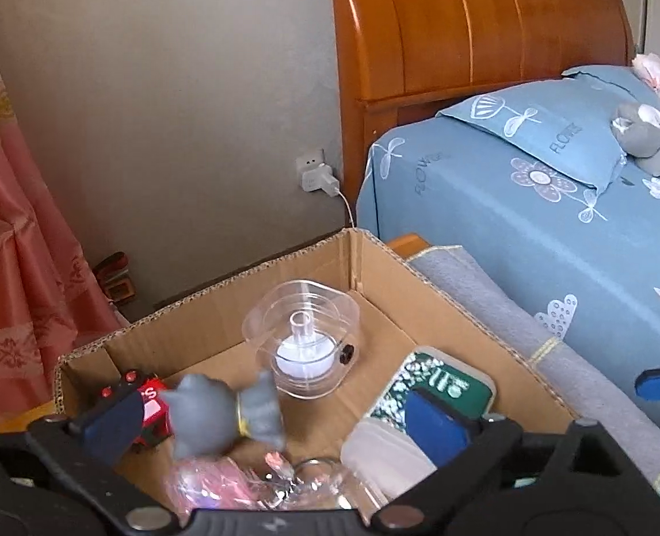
Query: Distance of the point at (187, 480) from the lens? Answer in a sentence.
Result: Looking through the camera, the point at (187, 480) is about 21.2cm away.
Query: Can you see whether the point at (496, 172) or the point at (633, 337) is farther from the camera? Answer in a sentence.
Result: Of the pair the point at (496, 172) and the point at (633, 337), the one farther out is the point at (496, 172).
Query: distance camera the point at (312, 194)
Tell me briefly.
Result: Measured from the camera, the point at (312, 194) is 118.7cm away.
Query: Looking at this photo, what's the depth of the point at (437, 307)? Answer in a sentence.
Result: Seen from the camera, the point at (437, 307) lies at a depth of 28.4cm.
Query: Would the point at (110, 348) be more than 10cm from the camera in this shot? Reply YES or NO.
Result: YES.
Query: the depth at the point at (72, 378)? Answer in a sentence.
Result: The z-distance from the camera to the point at (72, 378) is 24.7cm.
